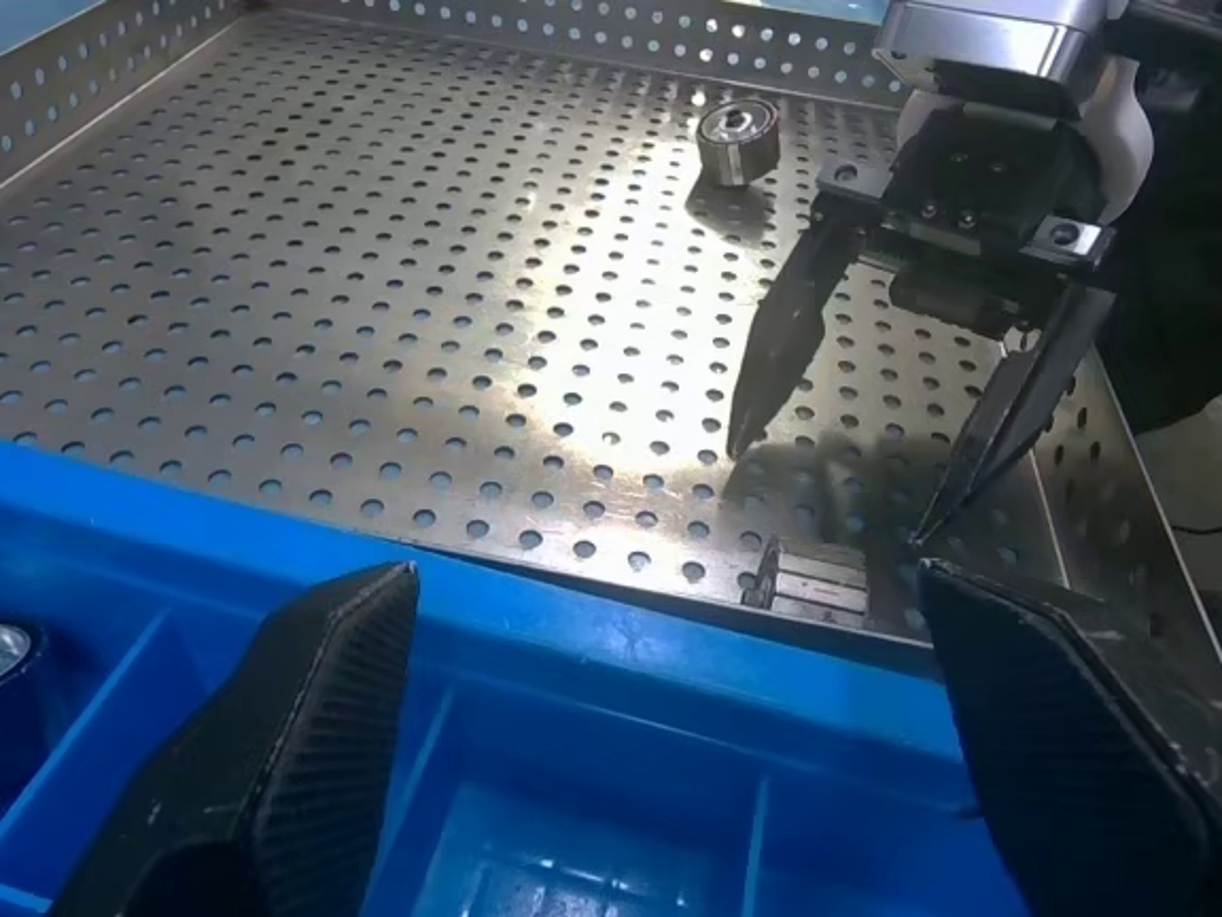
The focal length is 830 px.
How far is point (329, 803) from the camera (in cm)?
7.2
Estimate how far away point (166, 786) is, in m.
0.06
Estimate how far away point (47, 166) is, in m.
0.37
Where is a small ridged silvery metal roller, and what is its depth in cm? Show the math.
Pixel: (739, 132)
Edges: (699, 146), (777, 141)
Apparent span = sqrt((777 - 699)**2 + (146 - 141)**2) = 78 px
Actual span ~ 3.6 cm
Depth = focal length * actual span / apparent span = 830 * 3.6 / 78 = 38.3 cm
